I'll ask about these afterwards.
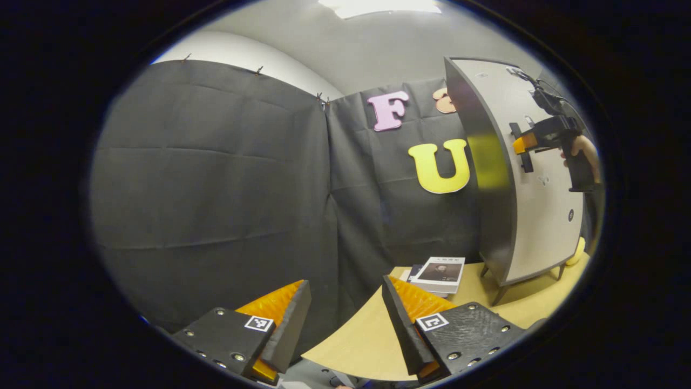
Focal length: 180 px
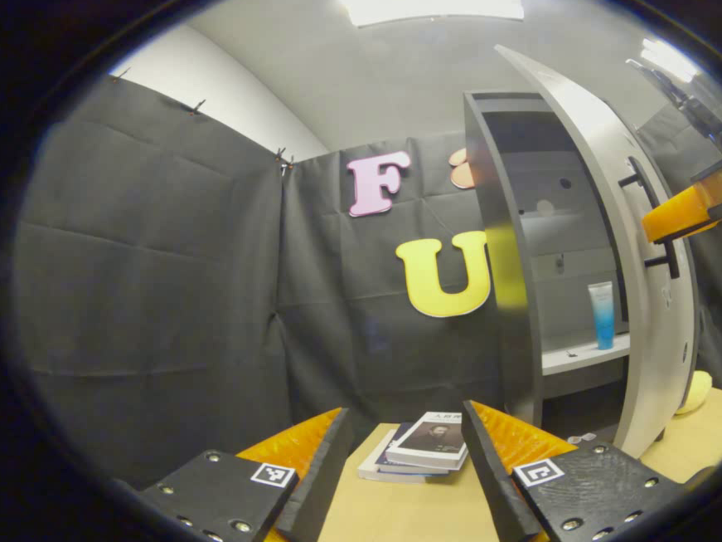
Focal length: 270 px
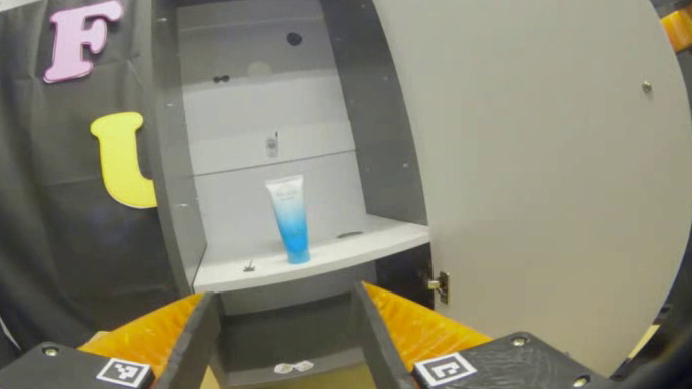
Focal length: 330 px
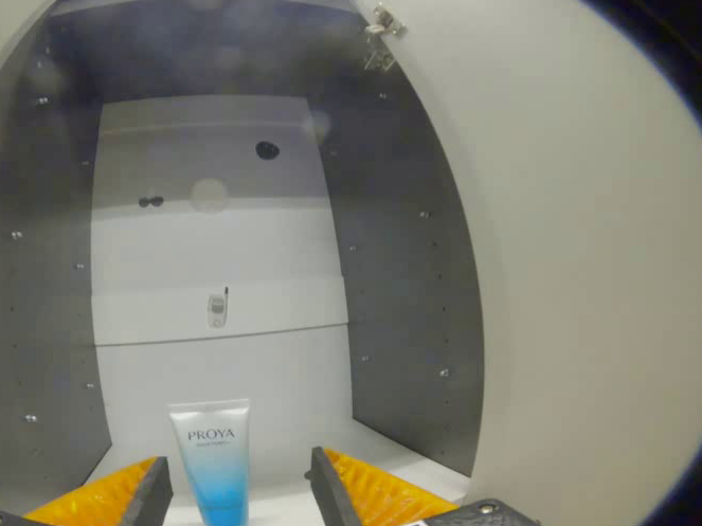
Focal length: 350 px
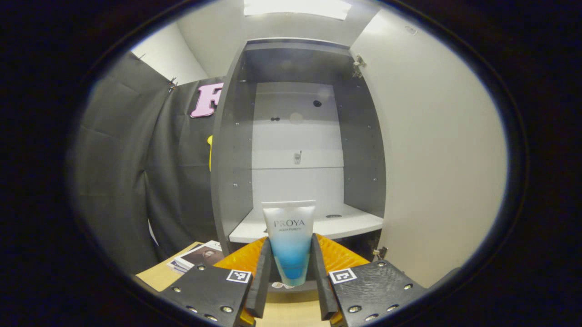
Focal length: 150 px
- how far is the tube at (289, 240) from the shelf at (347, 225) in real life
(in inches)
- 10.2 inches.
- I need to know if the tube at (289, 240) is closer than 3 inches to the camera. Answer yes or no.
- No.
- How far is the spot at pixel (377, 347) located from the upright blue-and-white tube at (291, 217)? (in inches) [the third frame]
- 14.6 inches.
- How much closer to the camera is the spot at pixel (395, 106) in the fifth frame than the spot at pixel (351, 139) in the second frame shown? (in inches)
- 98.3 inches.
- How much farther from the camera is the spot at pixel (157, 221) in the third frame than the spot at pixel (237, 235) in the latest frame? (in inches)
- 21.6 inches.
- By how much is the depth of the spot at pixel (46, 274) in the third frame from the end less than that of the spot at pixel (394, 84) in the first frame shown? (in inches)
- 14.8 inches.
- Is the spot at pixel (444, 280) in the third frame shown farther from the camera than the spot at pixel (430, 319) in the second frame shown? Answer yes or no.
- No.
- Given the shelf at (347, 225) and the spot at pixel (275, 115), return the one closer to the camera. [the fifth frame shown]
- The shelf at (347, 225).
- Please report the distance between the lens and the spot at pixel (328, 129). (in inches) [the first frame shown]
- 47.5 inches.
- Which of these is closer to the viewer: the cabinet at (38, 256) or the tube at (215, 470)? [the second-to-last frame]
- The tube.
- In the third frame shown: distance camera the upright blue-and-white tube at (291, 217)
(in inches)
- 18.3 inches.
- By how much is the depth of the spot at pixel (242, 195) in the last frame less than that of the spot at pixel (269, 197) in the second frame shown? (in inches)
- 29.8 inches.
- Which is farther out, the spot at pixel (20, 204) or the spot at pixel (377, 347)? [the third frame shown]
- The spot at pixel (20, 204).
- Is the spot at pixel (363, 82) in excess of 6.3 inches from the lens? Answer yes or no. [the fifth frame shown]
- Yes.
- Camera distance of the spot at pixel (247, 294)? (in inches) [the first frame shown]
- 21.0 inches.
